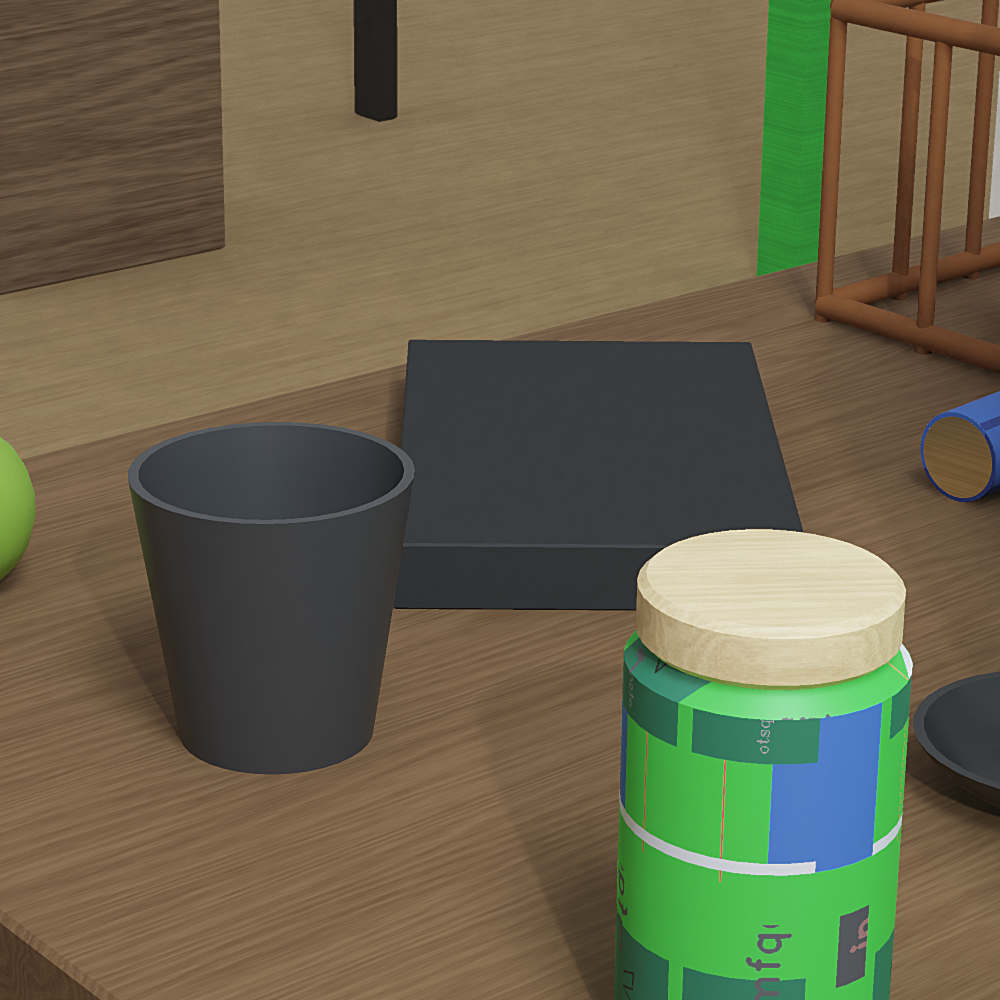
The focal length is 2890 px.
**Question:** Distance of the jar at (761, 771) from camera < 0.5 m? Write 1 for yes and 0 for no.
**Answer:** 0

**Question:** i need the depth for the cup at (273, 589)
**Answer:** 0.791 m.

**Question:** Is it the case that point (129, 518) lies farther from the camera than point (233, 203)? Write 1 for yes and 0 for no.
**Answer:** 0

**Question:** depth from camera for the box at (577, 466)
**Answer:** 0.989 m.

**Question:** Compare the depth of point (966, 348) and point (599, 511); which is closer to the camera?
**Answer:** Point (599, 511).

